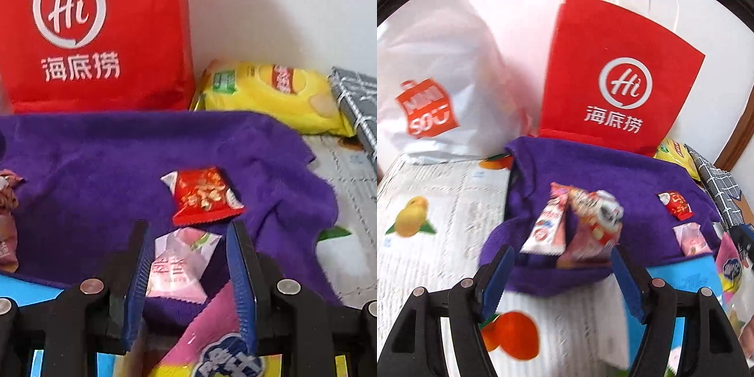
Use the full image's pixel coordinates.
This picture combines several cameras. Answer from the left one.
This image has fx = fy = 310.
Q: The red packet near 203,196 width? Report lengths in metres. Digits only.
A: 0.05
